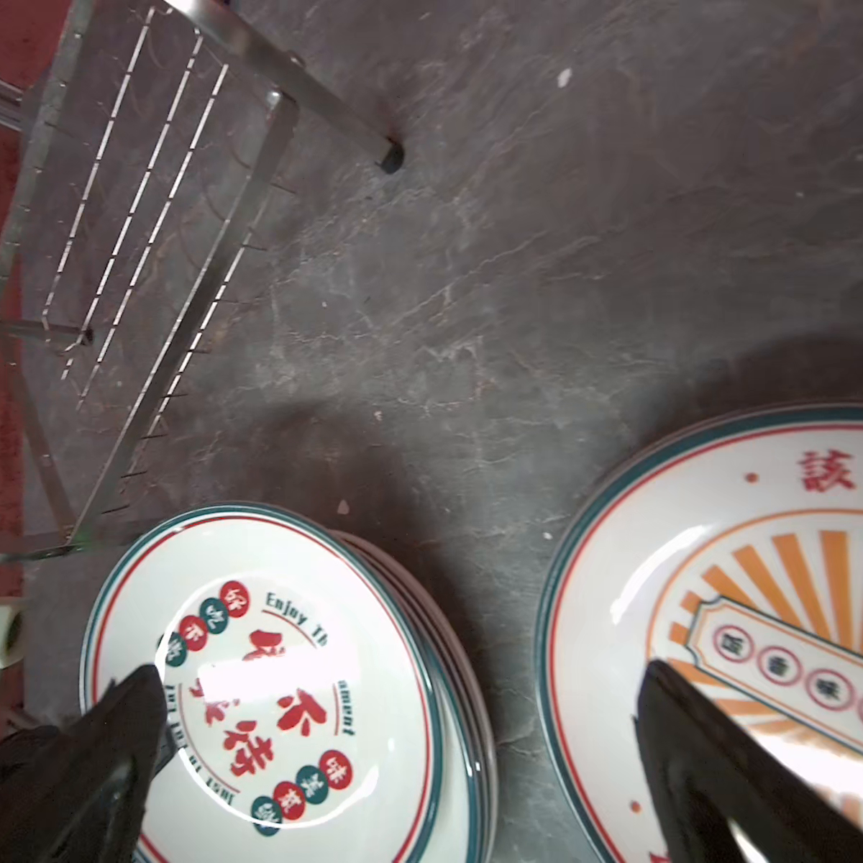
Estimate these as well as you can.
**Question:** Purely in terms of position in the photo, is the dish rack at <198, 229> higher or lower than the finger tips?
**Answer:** Higher.

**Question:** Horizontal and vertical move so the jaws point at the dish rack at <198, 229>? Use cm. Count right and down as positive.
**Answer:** [-15.3, -4.0]

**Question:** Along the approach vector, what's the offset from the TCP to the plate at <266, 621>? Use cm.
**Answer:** 12.5

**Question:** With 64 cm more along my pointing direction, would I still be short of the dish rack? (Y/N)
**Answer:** N.

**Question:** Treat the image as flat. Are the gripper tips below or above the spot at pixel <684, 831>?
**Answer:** Above.

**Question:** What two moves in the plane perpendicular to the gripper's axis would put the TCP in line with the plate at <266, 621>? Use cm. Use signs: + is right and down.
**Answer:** [-6.6, 11.9]

